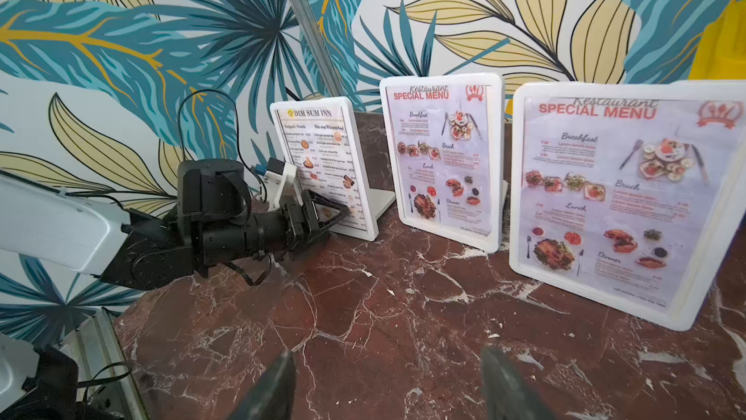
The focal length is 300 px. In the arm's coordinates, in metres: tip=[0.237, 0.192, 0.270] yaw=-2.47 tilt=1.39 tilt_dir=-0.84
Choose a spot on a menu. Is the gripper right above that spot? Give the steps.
Menu: pixel (627, 163)
Where the gripper would land: below the image
Offset right in the image ≈ 0.180 m
Offset up in the image ≈ 0.172 m
Image right, in the arm's axes = (cos(yaw), sin(yaw)) = (cos(-2.47), sin(-2.47)) = (-0.783, -0.622)
Image up, in the arm's axes = (-sin(yaw), cos(yaw)) = (0.622, -0.783)
Move = offset right * image right + offset up * image up = 0.180 * (-0.783, -0.622) + 0.172 * (0.622, -0.783) = (-0.034, -0.247) m
New position = tip + move = (0.237, 0.192) + (-0.034, -0.247) = (0.203, -0.055) m
Distance to move = sqrt((-0.034)^2 + (-0.247)^2) = 0.249 m
Lined up (within 0.02 m)? 0.249 >= 0.02, so no
